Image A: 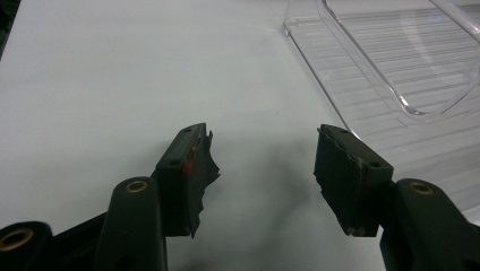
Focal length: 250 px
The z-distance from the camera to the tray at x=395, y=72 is 169 mm.
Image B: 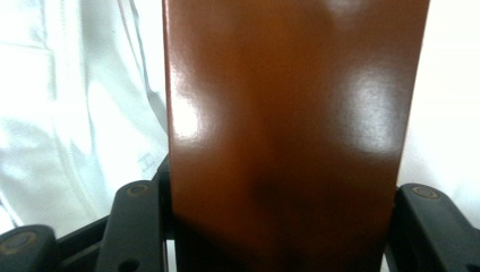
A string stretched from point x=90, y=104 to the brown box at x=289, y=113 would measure 111 mm.
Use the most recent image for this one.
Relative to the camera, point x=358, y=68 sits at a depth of 61 mm.
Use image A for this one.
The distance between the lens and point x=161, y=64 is 149 mm.
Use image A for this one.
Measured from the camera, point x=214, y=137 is 126 mm away.
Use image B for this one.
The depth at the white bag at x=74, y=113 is 124 mm.
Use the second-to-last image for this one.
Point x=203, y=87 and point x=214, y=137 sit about 34 mm from each other.
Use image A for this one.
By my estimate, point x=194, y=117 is 132 mm from the camera.
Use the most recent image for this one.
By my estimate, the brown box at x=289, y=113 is 64 mm from the camera.
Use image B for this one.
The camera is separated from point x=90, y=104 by 127 mm.
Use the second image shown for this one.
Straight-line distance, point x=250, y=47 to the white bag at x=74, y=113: 107 mm.
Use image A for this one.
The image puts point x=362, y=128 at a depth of 140 mm.
